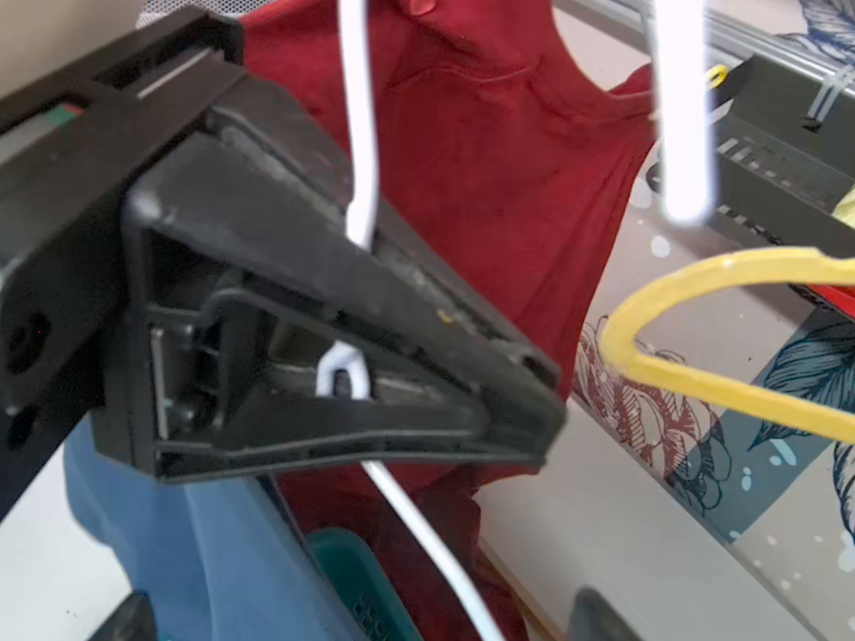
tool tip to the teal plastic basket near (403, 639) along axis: 8 inches
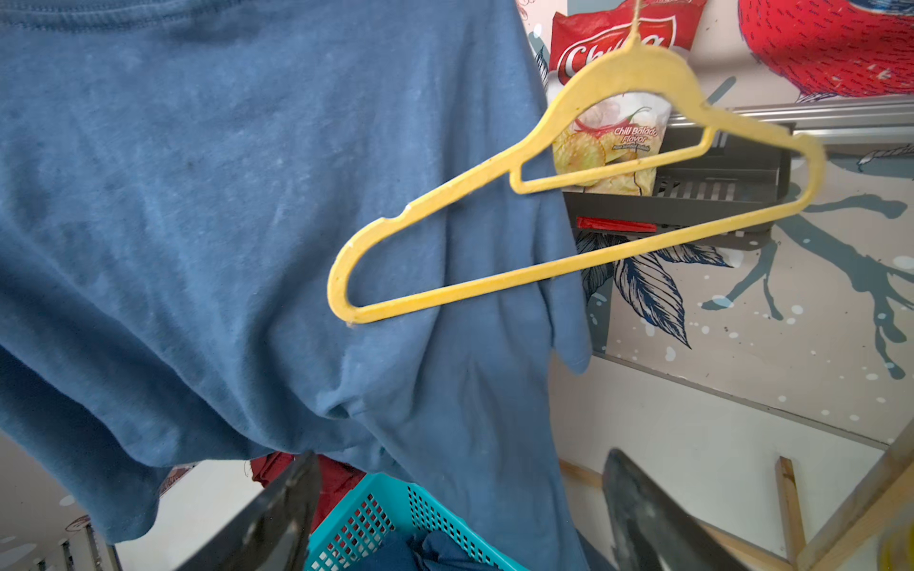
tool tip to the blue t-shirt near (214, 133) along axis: 5 inches
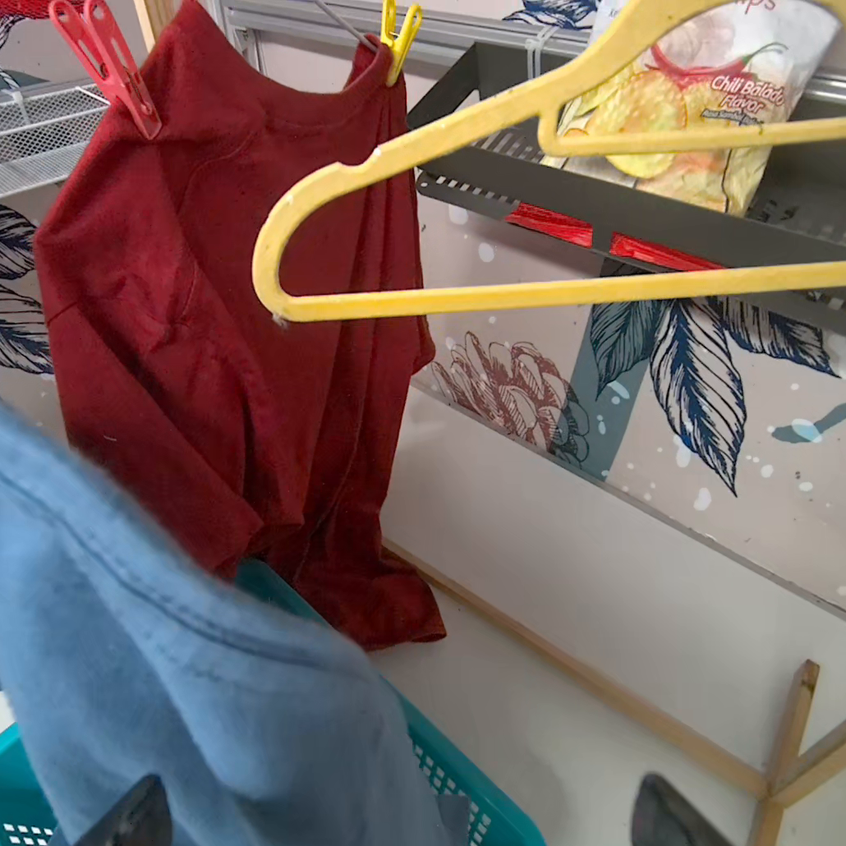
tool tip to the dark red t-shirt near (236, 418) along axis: 11 inches
